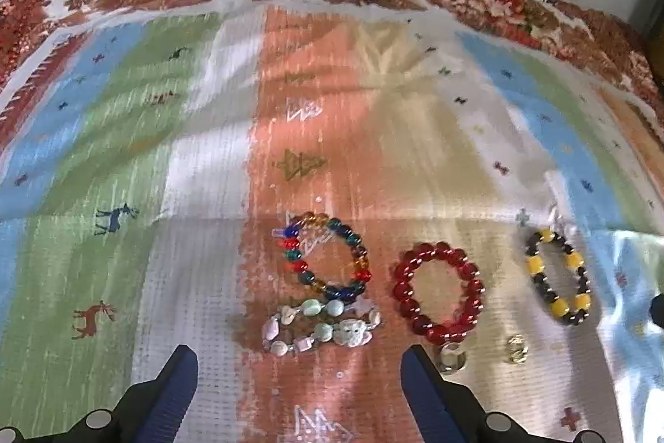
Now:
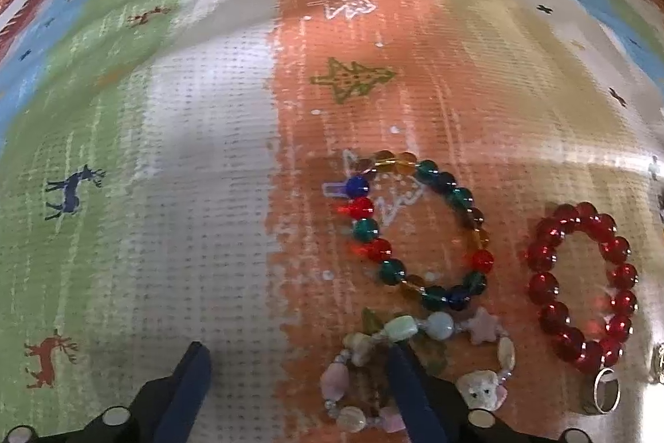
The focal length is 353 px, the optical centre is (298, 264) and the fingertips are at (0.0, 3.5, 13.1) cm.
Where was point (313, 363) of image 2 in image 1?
[259, 322]
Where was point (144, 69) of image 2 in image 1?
[166, 145]
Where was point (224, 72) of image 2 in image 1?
[218, 154]
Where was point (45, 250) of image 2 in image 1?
[95, 253]
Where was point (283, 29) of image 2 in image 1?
[257, 127]
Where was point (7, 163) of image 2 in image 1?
[59, 191]
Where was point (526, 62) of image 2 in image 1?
[423, 148]
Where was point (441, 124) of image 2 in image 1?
[349, 195]
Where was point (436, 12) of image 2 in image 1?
[365, 113]
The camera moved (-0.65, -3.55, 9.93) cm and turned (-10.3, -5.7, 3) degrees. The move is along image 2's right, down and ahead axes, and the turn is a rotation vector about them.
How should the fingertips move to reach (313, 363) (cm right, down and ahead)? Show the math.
In image 1: (259, 322)
Lens distortion: small
Without the rotation = (259, 322) rotated by (10.3, 5.7, -3) degrees = (296, 259)
Shift in y = 259 - 363 = -104 px
Pixels from centre = 259 - 264 = -5 px
Depth = (focal length × move down - pixels from centre × move ahead) / shift = (353 × (-3.55) - (-5) × 9.93) / (-104) = (-1253.15 - (-49.65)) / (-104) = -1203.5 / (-104) = 11.6 cm
Right of the camera = (x - centre x) × depth / focal length = (313 - 298) × 11.6 / 353 = 0.5 cm
Down from the camera = (y - centre y) × depth / focal length = (363 - 264) × 11.6 / 353 = 3.3 cm
Offset = (right, down, depth) - fingertips = (0.5, 3.3, 11.6) - (0.0, 3.5, 13.1) = (0.5, -0.2, -1.5) cm
Between the fingers? yes
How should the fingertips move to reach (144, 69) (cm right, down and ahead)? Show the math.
In image 1: (166, 145)
Lens distortion: too large to triangulate
Depth ≈ 16.4 cm
Right of the camera ≈ -8.8 cm
Down from the camera ≈ -11.1 cm
Offset = (right, down, depth) - fingertips = (-8.8, -11.1, 16.4) - (0.0, 3.5, 13.1) = (-8.8, -14.6, 3.3) cm
Between the fingers? no
